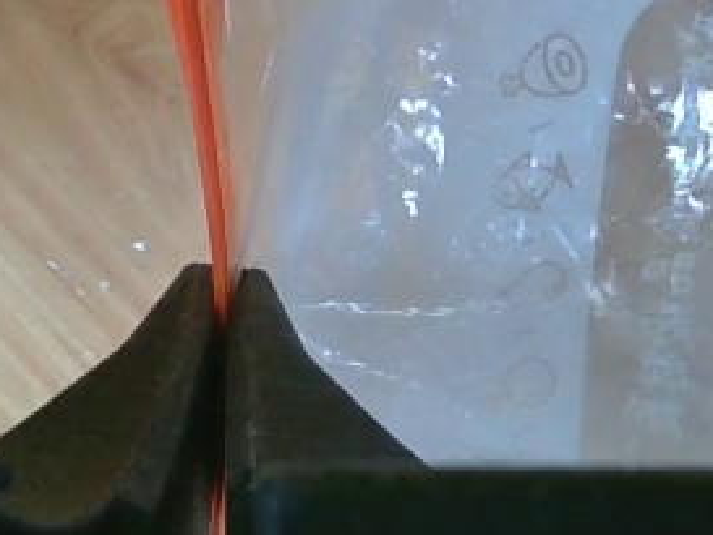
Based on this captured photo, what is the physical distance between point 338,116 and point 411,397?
0.067 metres

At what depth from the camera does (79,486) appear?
0.238ft

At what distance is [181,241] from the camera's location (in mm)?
236

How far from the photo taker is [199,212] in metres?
0.234

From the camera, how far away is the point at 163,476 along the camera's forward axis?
76 millimetres

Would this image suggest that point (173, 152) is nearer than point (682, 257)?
No

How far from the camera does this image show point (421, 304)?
0.777ft

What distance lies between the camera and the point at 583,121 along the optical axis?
211 millimetres

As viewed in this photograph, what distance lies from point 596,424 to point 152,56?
0.126m

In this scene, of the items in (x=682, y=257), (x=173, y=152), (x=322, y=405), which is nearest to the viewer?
(x=322, y=405)

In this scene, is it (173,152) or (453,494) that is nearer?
(453,494)

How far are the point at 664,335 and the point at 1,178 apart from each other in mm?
159

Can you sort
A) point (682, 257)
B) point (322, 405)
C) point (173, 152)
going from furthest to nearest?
point (173, 152), point (682, 257), point (322, 405)

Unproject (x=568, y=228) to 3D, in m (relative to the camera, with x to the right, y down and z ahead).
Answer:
(0.044, -0.009, 0.217)

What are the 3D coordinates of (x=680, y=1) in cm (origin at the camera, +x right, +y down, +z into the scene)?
(6.2, -5.1, 19.5)

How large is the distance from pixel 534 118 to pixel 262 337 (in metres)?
0.120

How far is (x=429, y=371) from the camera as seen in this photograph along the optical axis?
9.38 inches

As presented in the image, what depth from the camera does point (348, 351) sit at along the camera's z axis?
0.796 feet

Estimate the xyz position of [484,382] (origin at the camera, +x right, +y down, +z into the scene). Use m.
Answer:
(0.028, 0.025, 0.233)

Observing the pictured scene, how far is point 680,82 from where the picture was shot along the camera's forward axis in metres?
0.199

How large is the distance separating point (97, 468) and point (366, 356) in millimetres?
166

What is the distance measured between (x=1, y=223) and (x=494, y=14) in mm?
132
